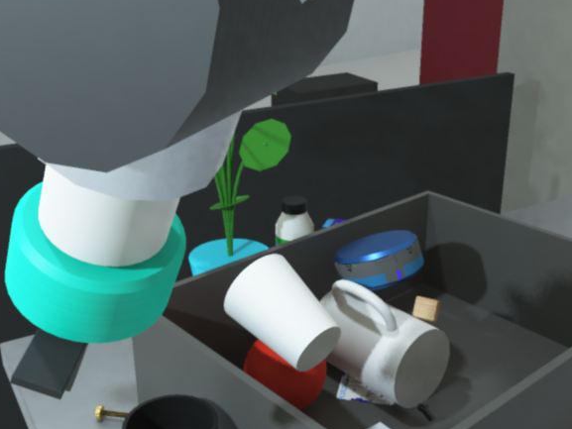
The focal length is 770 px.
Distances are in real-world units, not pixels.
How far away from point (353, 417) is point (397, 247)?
161 millimetres

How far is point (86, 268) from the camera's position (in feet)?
1.073

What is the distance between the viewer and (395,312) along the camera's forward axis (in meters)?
0.716

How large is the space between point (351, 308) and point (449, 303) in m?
0.205

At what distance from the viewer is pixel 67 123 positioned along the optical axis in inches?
9.42

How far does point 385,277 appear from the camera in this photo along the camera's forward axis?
71.9 cm

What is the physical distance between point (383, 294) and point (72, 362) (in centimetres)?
58.8

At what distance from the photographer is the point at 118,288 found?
1.073 ft

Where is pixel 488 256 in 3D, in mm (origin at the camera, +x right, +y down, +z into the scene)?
(224, 46, 850)

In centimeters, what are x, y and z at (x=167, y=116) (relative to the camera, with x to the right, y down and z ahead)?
(-3.5, -2.8, 22.3)

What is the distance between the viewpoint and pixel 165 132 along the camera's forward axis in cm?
22.5

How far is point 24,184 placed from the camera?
44.66 inches

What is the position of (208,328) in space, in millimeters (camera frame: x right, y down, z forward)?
(-73, 107, 723)

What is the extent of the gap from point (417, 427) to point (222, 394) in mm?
202

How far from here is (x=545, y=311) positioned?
81.0 centimetres

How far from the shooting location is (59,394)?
32.8 cm

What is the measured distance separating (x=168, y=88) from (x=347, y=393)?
55.6 centimetres

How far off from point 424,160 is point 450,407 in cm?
85.9

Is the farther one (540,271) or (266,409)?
(540,271)
